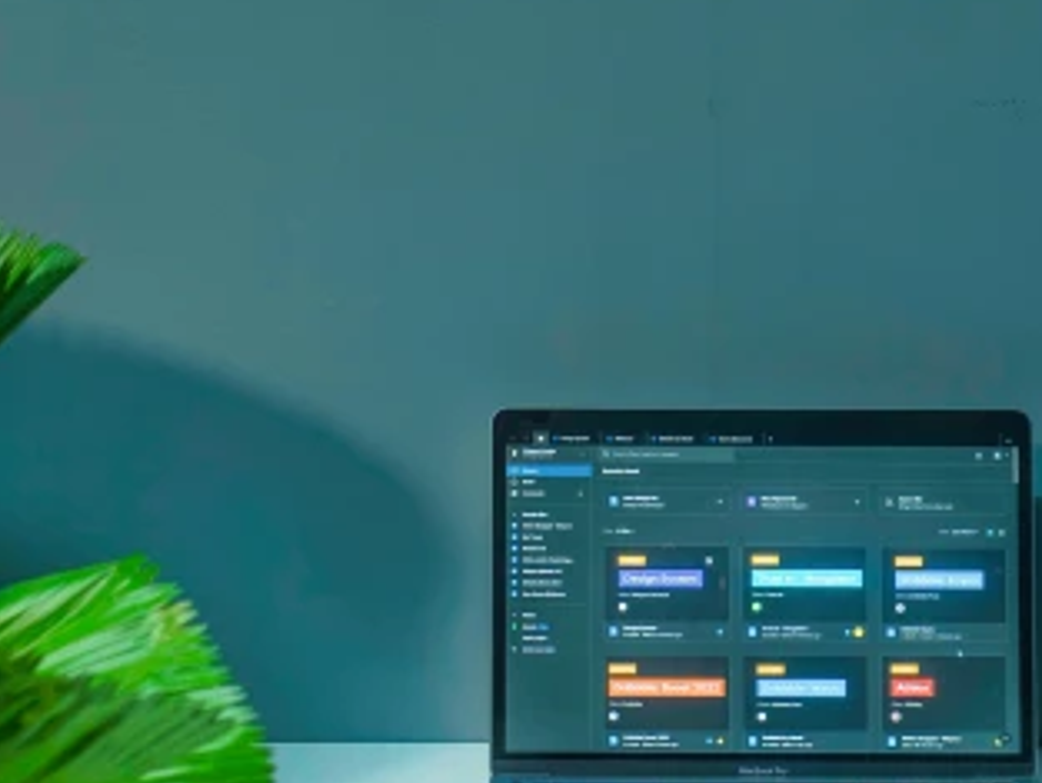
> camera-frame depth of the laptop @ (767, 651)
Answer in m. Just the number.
1.92
